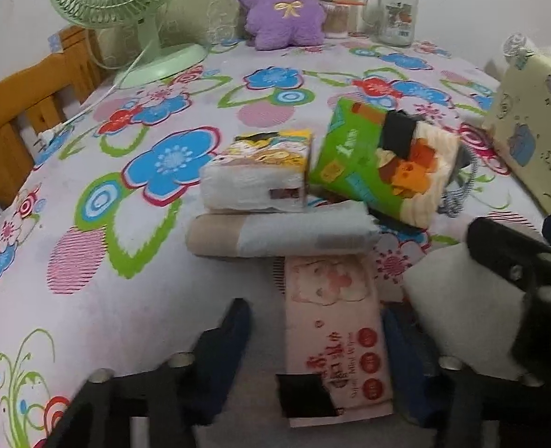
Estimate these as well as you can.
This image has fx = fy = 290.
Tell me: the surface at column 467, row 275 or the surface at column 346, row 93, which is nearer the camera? The surface at column 467, row 275
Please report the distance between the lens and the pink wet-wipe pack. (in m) About 0.107 m
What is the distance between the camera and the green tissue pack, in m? About 0.139 m
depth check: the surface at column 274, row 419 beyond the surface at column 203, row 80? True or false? False
